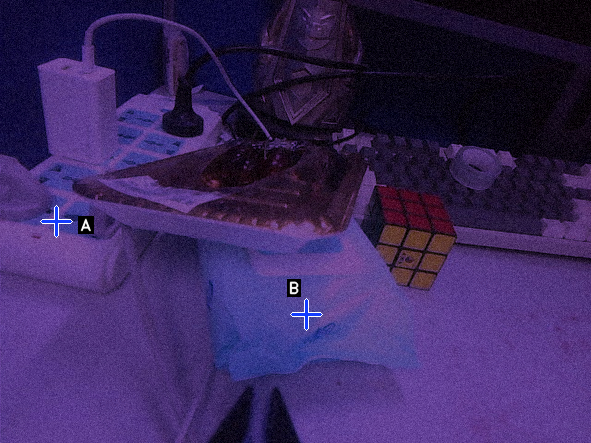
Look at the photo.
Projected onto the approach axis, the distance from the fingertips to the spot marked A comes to 17.2 centimeters.
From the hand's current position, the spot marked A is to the left.
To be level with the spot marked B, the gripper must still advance 11.3 centimeters.
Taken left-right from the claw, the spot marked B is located 1.0 centimeters right.
